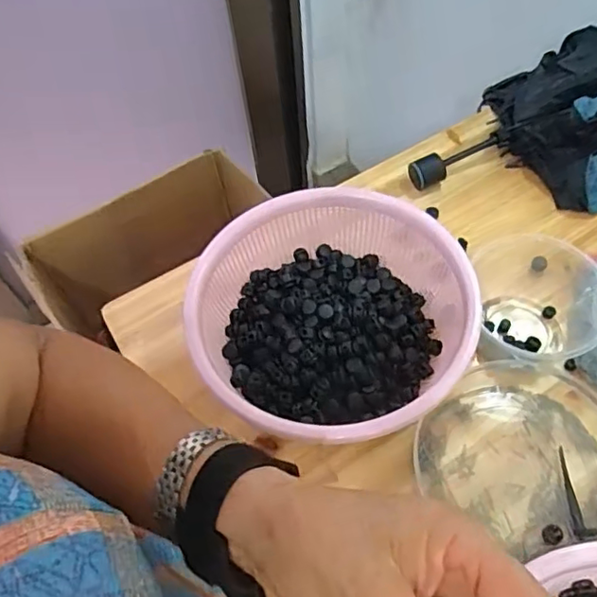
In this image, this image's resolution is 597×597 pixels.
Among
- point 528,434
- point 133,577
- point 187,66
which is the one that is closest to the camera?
point 133,577

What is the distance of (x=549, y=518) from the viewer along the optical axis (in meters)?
0.528

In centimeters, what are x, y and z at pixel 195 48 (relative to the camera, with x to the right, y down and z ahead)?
(-17.5, -42.6, 103.2)

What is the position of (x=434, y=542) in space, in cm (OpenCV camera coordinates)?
(5.0, 9.0, 21.2)

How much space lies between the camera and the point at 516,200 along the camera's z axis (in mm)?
752

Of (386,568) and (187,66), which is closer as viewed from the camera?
(386,568)

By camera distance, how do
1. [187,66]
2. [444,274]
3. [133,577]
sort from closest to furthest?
[133,577] → [444,274] → [187,66]

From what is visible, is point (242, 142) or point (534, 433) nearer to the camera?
point (534, 433)

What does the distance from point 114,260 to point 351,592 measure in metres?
1.195

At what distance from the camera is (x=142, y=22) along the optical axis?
94.7 centimetres

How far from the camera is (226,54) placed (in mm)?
1067

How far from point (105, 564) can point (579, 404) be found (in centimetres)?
52.2

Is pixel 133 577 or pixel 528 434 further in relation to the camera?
pixel 528 434

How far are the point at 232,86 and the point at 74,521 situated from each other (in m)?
1.047

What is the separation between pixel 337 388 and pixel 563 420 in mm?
235

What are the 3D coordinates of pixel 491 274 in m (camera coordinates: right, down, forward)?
(0.232, -0.028, 0.696)

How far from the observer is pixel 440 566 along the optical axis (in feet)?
0.687

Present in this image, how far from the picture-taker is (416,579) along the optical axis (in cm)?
21.0

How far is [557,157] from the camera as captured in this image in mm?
747

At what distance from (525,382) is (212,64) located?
0.799 m

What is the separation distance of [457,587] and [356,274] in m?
0.470

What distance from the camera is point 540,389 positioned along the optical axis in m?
0.608

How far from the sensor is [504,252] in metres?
0.710
